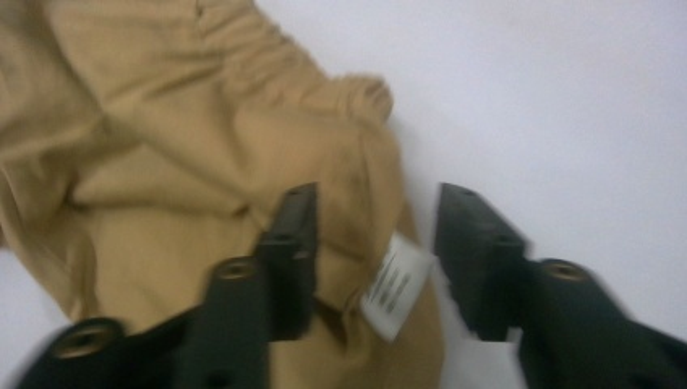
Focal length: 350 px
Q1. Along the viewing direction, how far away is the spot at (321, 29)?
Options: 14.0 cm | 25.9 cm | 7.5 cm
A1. 25.9 cm

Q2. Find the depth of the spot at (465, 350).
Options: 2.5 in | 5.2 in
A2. 5.2 in

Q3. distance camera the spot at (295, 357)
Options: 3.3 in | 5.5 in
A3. 5.5 in

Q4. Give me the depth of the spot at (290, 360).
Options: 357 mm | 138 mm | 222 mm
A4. 138 mm

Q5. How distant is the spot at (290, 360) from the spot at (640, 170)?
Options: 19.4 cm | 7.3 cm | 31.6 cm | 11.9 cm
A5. 19.4 cm

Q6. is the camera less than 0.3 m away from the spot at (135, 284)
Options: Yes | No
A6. Yes

